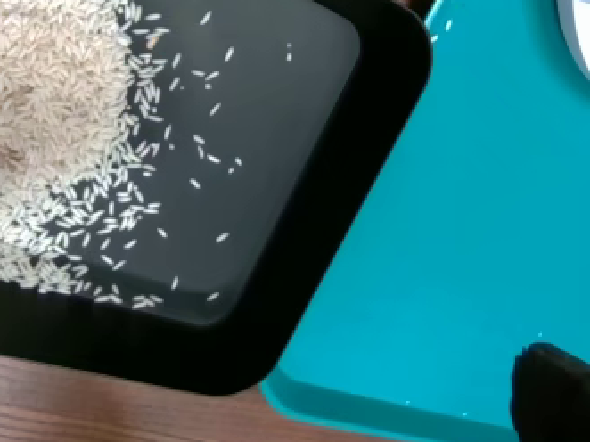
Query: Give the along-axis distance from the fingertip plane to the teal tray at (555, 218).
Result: Roughly 22.2 centimetres ahead of the tips.
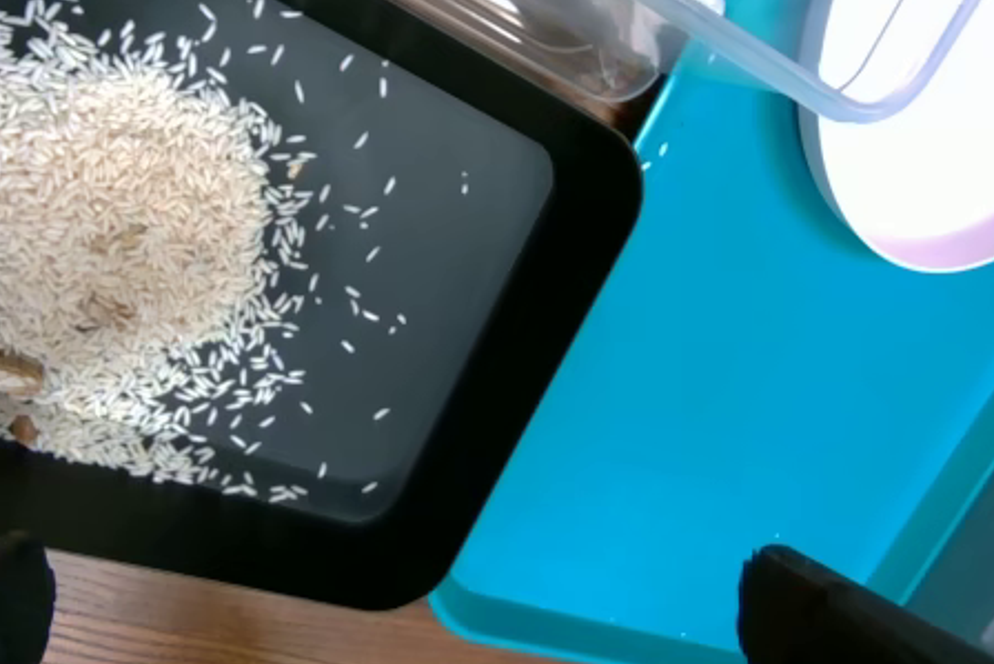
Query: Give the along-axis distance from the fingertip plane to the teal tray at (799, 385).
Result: Roughly 22.3 centimetres ahead of the tips.
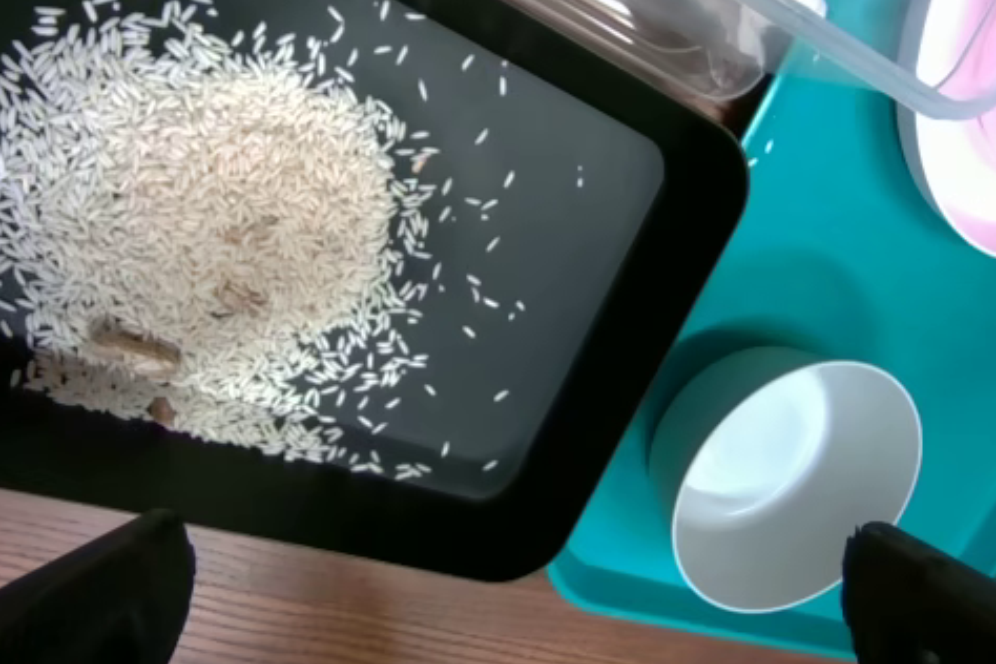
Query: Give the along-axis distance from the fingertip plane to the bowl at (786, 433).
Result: Roughly 19.6 centimetres ahead of the tips.
